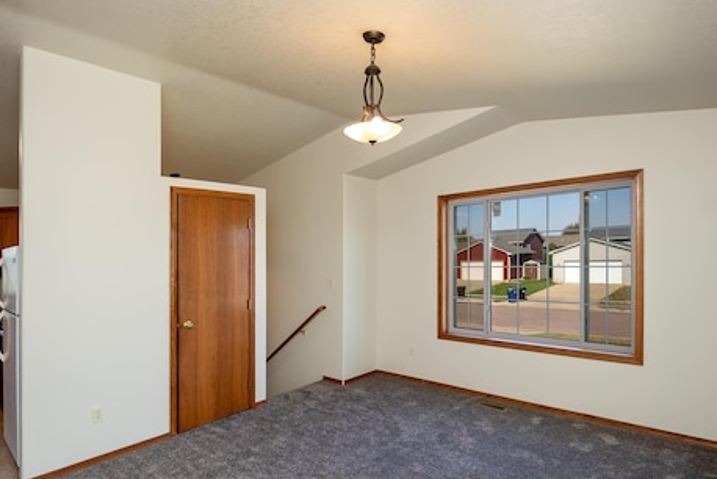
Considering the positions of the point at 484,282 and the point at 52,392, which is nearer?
the point at 52,392

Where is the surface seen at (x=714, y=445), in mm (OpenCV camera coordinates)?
(2773, 1610, 3374)

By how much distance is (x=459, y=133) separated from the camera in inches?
173

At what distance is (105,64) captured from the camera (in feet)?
10.3

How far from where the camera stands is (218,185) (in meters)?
3.94

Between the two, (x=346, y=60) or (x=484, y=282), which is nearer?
(x=346, y=60)

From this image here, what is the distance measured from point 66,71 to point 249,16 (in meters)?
1.52

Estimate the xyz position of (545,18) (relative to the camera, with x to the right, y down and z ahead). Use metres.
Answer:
(0.96, -1.14, 2.27)

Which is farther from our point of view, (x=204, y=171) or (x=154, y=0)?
(x=204, y=171)

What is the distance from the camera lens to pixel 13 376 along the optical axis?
121 inches

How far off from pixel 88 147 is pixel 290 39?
168cm

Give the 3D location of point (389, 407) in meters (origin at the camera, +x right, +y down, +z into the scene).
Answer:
(0.30, 1.67, 4.22)

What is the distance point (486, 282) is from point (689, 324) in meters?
1.81

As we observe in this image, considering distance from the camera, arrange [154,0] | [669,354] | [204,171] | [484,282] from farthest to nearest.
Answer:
[204,171] → [484,282] → [669,354] → [154,0]

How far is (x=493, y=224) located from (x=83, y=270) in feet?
12.8

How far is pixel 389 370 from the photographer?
540 centimetres

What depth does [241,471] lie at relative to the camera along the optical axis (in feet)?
9.68

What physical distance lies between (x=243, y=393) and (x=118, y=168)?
2298mm

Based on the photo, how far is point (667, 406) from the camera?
3.59 metres

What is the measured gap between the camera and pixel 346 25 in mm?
2495

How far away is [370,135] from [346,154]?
2364mm

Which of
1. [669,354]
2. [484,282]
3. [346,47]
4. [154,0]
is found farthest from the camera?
[484,282]

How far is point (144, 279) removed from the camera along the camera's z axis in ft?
11.1
